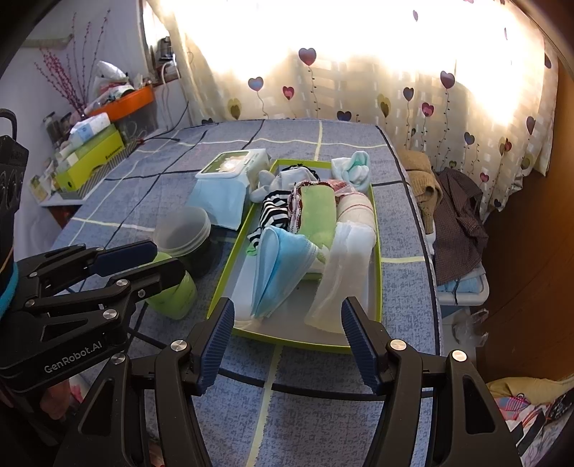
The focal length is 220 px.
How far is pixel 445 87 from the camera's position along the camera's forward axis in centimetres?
43.9

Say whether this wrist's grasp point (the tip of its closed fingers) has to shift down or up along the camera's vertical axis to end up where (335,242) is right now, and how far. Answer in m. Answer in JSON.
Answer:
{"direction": "up", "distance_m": 0.038}

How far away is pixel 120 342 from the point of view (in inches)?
2.70

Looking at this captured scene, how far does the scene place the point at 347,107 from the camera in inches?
22.42

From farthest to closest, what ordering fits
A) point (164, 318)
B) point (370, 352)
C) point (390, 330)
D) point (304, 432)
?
1. point (164, 318)
2. point (390, 330)
3. point (304, 432)
4. point (370, 352)

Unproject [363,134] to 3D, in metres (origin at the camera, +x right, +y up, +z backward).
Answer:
(0.196, 0.280, -0.488)

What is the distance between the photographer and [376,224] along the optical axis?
0.785ft

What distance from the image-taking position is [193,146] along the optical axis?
1.669ft

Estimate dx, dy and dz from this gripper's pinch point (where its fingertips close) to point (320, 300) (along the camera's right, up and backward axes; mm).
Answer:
(28, -13, -58)

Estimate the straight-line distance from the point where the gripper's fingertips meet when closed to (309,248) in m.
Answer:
0.07

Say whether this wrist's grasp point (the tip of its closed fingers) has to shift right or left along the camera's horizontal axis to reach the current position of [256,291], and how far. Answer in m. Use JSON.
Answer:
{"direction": "left", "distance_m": 0.028}

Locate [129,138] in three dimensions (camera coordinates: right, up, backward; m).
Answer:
(-0.620, 0.417, -0.636)

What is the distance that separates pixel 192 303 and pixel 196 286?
0.082 ft

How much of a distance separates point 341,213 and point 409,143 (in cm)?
58.7

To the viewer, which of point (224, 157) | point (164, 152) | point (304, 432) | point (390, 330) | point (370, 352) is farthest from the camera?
point (164, 152)

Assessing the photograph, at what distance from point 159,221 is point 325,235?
27.1 centimetres

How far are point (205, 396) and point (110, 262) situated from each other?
0.473ft

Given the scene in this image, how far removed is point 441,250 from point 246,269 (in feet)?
1.94

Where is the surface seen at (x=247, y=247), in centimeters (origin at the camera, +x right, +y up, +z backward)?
(-4.6, -0.4, -25.9)

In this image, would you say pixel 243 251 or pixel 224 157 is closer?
pixel 243 251

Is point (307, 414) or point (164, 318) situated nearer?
point (307, 414)

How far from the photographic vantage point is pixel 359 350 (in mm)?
82

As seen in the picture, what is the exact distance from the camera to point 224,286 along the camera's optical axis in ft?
0.71

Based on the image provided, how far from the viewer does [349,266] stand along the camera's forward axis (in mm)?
188

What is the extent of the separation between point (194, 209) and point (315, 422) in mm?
256

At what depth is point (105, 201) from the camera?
39.3 centimetres

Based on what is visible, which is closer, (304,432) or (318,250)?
(304,432)
